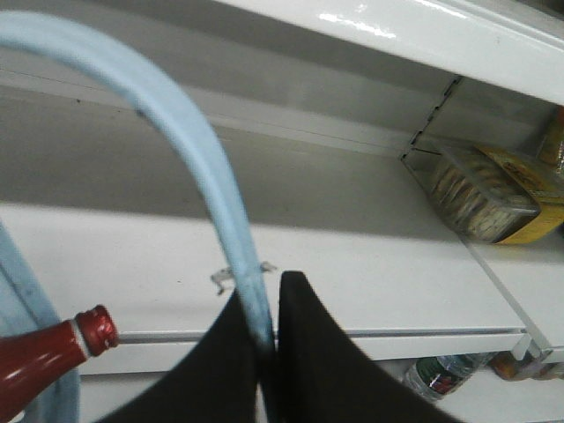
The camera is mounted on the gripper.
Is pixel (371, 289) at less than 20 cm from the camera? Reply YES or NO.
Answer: NO
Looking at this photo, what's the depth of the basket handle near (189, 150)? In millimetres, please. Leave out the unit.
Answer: 92
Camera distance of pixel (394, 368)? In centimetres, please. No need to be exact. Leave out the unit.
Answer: 49
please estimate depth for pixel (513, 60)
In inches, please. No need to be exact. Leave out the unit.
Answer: 9
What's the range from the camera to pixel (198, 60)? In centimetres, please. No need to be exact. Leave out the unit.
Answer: 57
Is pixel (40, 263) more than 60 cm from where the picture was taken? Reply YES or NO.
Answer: NO
